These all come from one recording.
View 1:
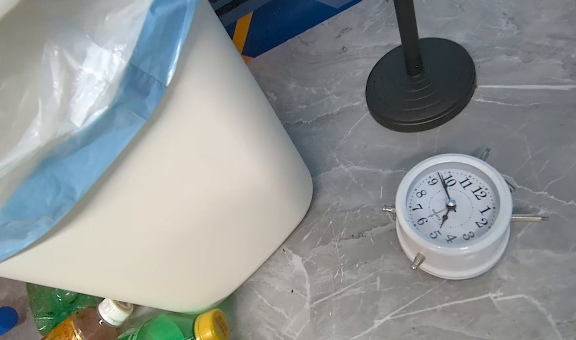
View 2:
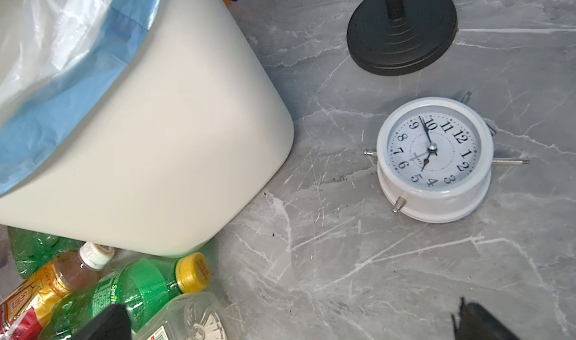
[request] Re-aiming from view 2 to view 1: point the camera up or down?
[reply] up
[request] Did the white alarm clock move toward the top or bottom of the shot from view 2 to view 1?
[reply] bottom
